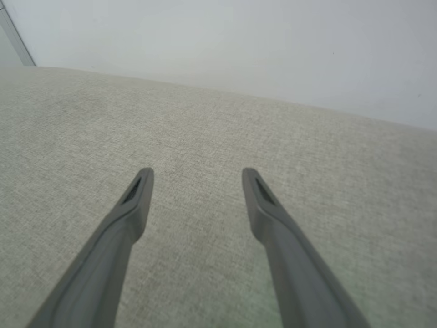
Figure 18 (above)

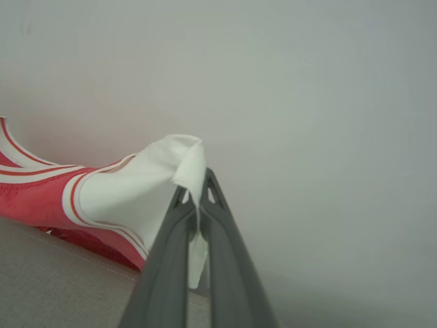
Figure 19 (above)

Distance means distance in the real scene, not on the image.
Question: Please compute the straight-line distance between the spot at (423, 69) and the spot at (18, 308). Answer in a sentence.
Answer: My estimate is 473 millimetres.

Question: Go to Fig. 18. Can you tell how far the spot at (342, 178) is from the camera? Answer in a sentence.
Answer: It's about 158 millimetres away.

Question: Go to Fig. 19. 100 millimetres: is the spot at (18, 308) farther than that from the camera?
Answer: yes

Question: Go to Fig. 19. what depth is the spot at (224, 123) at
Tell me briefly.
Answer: Looks like 255 millimetres.

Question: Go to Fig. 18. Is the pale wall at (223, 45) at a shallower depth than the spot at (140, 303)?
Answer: no

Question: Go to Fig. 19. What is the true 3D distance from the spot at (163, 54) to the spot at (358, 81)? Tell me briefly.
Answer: Somewhere around 189 millimetres.

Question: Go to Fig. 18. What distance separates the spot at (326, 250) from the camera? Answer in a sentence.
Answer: I'd estimate 120 millimetres.

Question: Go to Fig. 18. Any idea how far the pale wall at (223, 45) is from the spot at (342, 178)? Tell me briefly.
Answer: roughly 334 millimetres

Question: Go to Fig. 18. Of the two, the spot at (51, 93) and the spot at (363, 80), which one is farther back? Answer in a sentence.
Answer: The spot at (363, 80) is farther.

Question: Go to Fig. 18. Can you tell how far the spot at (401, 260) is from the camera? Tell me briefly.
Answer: Roughly 117 millimetres.

